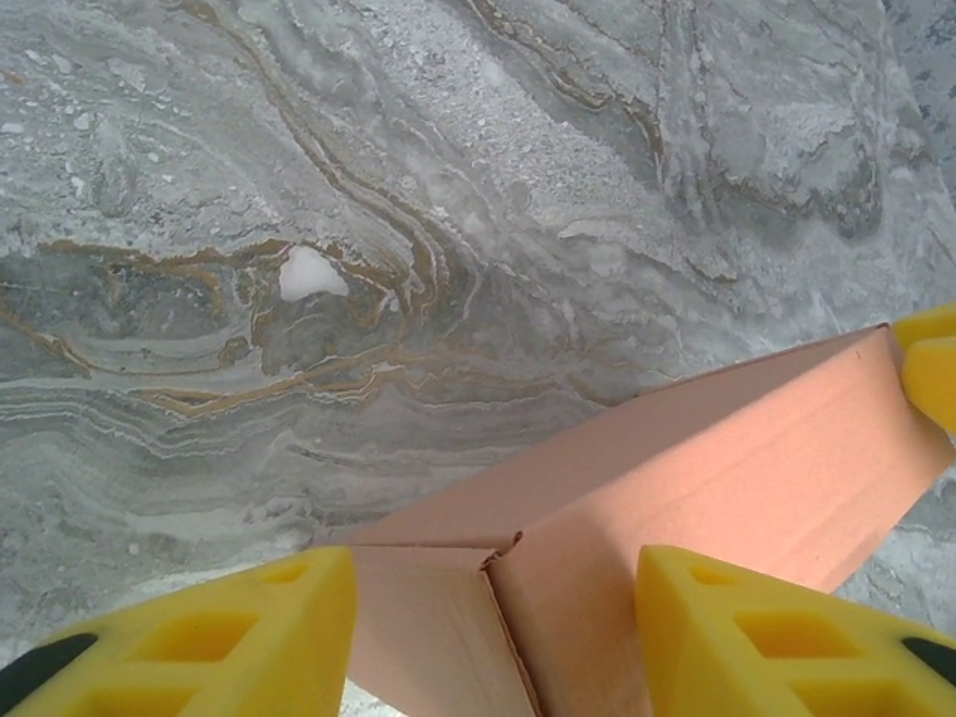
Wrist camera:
- Pushing the white fleck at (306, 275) rightward: does that bring it nearer the image centre?
- Yes
- Gripper shoves the white fleck sideways, camera view: which way does it go, right or left?
- Left
- A vertical line starts at the photo's centre and slides sideways. To reach a side edge without ever crossing the paper box at (778, 463), which way should it slide, left or right?
- Left
